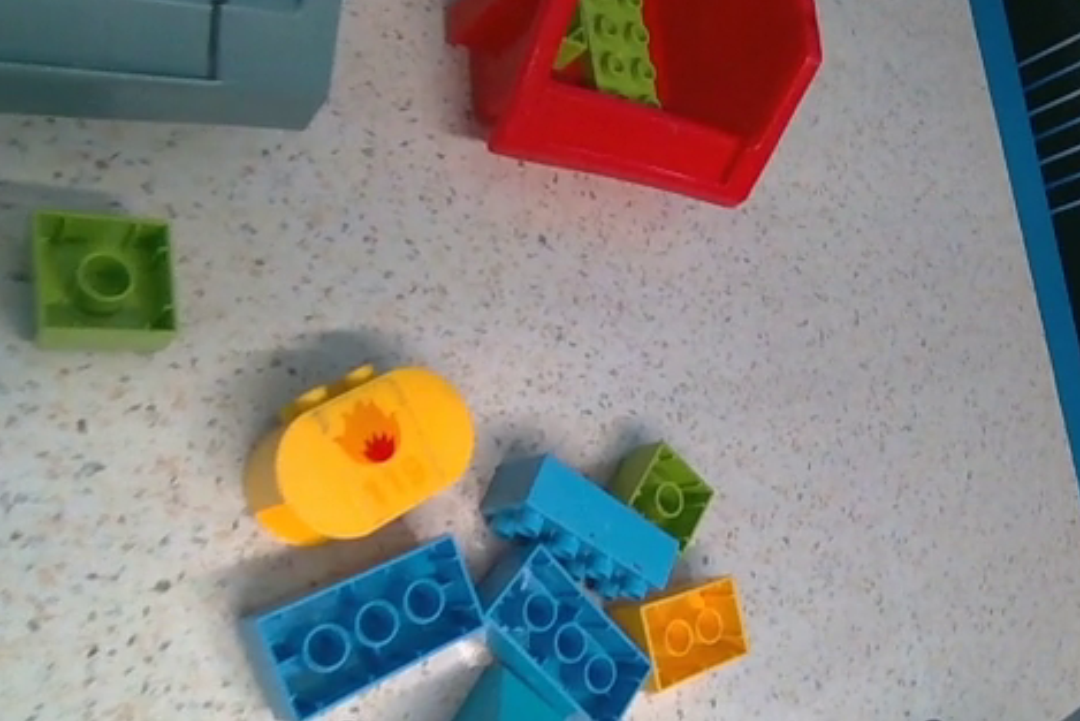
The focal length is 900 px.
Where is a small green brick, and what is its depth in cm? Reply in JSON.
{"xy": [664, 491], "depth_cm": 34.1}
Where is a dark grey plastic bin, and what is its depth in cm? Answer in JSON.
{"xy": [127, 61], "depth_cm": 21.6}
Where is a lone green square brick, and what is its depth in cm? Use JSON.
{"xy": [100, 277], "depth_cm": 23.1}
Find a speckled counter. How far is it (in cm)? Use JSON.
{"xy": [1002, 360], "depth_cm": 55.1}
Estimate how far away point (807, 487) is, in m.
0.42
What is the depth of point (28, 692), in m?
0.22
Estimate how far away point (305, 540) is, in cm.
26.3
